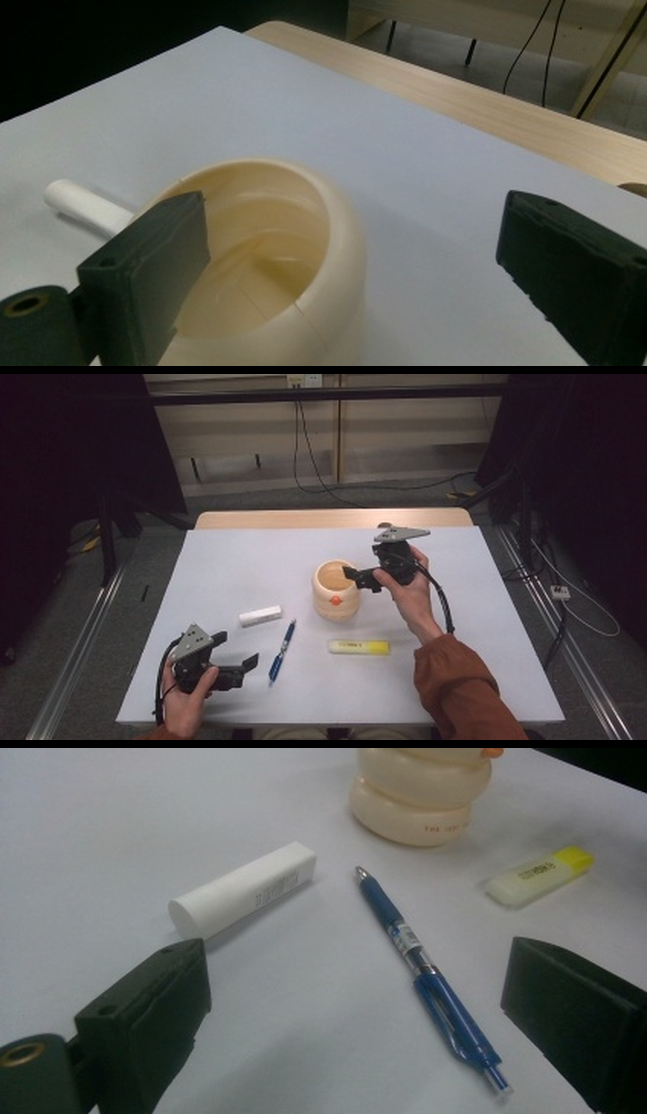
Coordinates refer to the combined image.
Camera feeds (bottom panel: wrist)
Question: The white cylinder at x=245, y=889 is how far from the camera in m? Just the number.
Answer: 0.173

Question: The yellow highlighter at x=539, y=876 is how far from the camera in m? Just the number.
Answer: 0.237

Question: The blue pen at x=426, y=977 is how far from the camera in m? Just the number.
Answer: 0.165

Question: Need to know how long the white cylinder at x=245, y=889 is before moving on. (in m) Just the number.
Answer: 0.090

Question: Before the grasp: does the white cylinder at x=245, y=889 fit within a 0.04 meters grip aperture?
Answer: Yes

